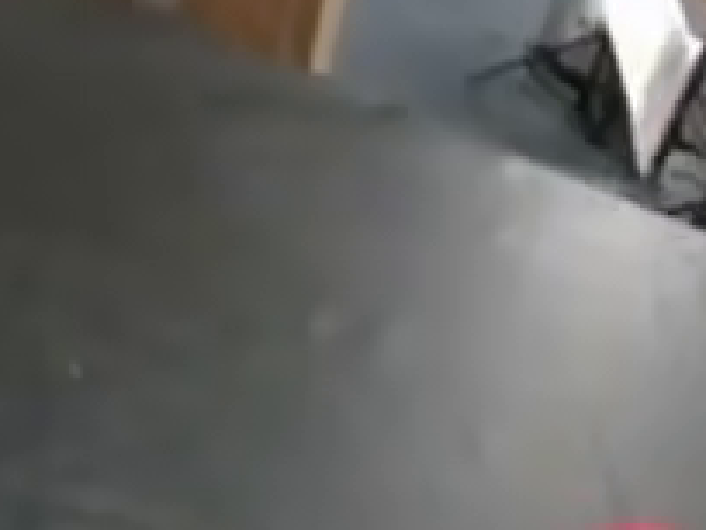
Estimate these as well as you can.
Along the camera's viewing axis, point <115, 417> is 323 mm out.
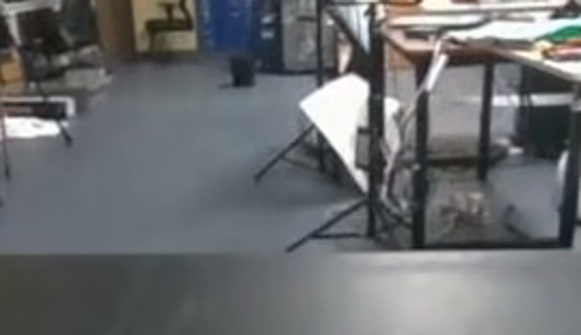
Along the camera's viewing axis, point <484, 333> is 500 mm out.
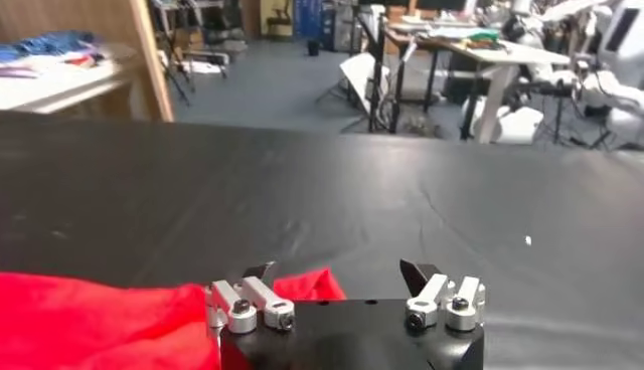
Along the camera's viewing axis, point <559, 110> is 2615 mm out.
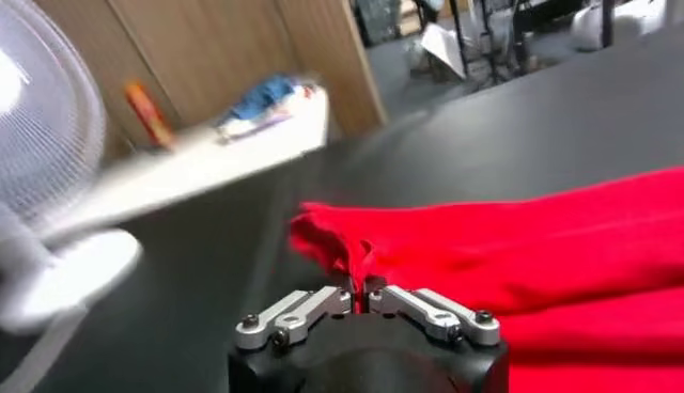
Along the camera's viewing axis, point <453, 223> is 295 mm out.
